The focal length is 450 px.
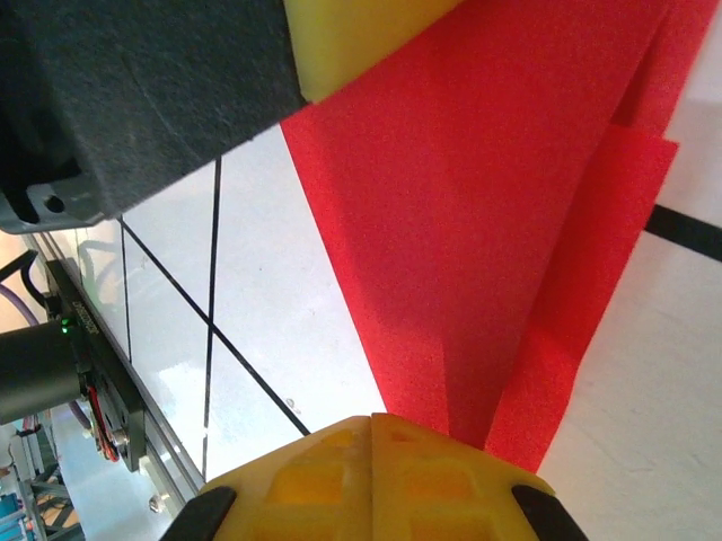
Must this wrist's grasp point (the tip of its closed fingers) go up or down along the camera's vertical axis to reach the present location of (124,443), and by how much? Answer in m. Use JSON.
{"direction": "down", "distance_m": 0.079}

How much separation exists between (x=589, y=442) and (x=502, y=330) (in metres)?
0.02

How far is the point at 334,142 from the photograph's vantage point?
4.08 inches

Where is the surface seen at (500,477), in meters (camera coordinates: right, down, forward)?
(0.020, 0.030, 0.065)

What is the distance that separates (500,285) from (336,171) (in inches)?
1.87

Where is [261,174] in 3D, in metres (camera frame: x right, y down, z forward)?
(-0.029, -0.029, 0.130)

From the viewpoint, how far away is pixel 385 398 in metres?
0.11

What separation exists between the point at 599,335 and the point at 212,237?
131 millimetres

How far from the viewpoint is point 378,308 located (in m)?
0.10

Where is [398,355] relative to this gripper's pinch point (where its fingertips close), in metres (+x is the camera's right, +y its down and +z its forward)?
(0.007, -0.016, 0.010)

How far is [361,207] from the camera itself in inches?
4.02

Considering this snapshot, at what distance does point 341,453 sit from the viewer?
0.240ft

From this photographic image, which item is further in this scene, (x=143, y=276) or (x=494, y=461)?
(x=143, y=276)

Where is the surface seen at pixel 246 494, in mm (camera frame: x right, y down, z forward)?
(-16, 31, 62)

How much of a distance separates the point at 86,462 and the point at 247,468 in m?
0.59

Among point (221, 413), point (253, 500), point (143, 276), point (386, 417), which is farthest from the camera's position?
point (143, 276)

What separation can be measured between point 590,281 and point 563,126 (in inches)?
0.94

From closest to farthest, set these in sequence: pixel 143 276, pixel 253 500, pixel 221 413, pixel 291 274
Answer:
pixel 253 500 → pixel 291 274 → pixel 221 413 → pixel 143 276

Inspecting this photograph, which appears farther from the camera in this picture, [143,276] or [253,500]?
[143,276]

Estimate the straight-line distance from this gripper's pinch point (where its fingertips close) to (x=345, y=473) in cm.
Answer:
2.6

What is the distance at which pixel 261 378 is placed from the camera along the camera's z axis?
15.7cm

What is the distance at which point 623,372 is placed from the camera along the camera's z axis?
0.07 m

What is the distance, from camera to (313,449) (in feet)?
0.25

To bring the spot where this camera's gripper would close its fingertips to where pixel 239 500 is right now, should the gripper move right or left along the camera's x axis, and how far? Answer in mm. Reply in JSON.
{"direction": "left", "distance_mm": 19}

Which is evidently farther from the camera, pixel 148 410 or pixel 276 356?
pixel 148 410

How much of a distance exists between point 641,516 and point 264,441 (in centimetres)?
12.6

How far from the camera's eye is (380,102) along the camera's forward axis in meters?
0.09
